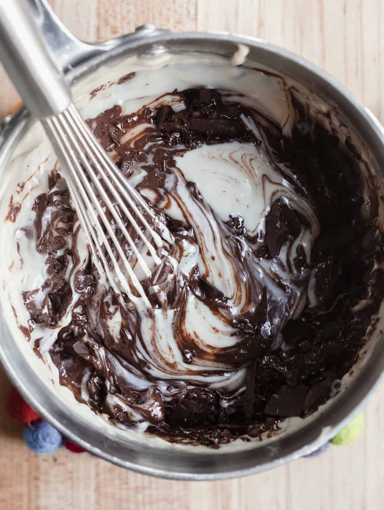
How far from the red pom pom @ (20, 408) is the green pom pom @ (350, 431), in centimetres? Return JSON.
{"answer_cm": 17.4}
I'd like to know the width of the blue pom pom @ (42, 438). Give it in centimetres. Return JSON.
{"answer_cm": 2.1}
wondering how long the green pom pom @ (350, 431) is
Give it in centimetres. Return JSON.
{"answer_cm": 2.1}
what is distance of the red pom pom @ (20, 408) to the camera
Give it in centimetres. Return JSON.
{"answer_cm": 38.7}
